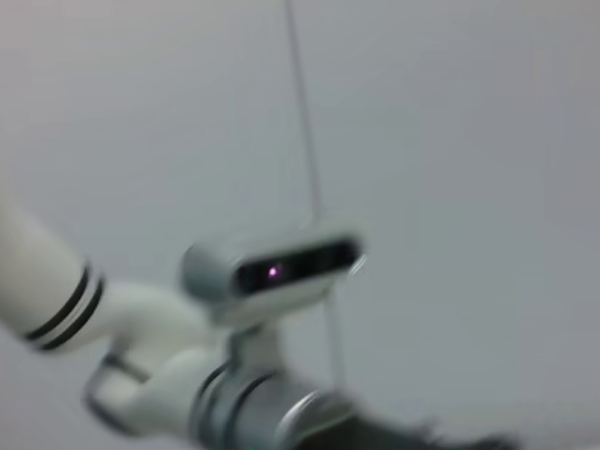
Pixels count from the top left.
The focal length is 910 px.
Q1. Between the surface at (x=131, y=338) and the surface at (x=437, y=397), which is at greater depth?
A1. The surface at (x=437, y=397)

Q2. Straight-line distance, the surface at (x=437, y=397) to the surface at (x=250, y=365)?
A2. 37.7 centimeters

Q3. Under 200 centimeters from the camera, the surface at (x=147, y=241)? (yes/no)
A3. Yes

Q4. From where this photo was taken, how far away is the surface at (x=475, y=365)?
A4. 92.0 centimeters

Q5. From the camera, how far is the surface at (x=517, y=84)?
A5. 89.7 centimeters

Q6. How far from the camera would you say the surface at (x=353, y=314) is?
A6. 90.3 centimeters

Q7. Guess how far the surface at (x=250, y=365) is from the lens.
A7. 59.2 centimeters

